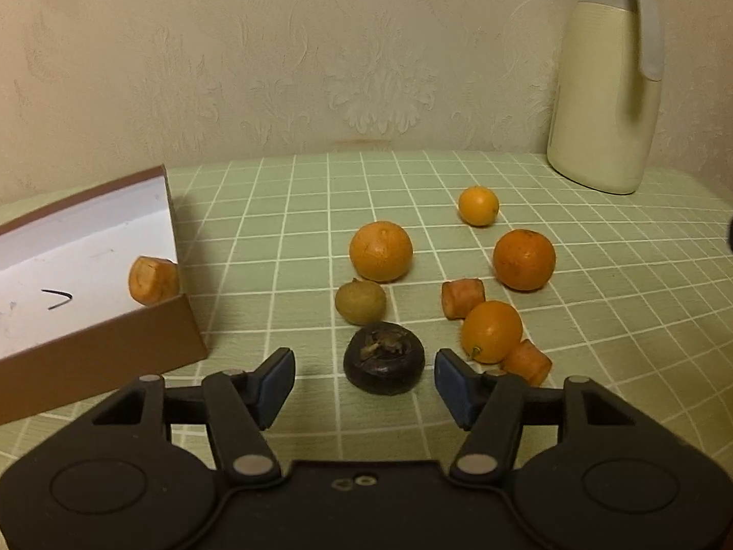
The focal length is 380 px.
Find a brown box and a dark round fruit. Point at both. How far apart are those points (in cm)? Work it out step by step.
Brown box: pixel (94, 353), depth ~ 15.1 cm
Dark round fruit: pixel (382, 356), depth ~ 17.2 cm
Offset in the image plane ~ 14.5 cm
Depth offset = 17.2 - 15.1 = 2.1 cm
Distance = sqrt(offset in the image plane**2 + depth offset**2) = sqrt(14.5**2 + 2.1**2) = 14.7 cm
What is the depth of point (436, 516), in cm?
4.9
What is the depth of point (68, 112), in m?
0.360
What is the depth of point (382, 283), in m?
0.246
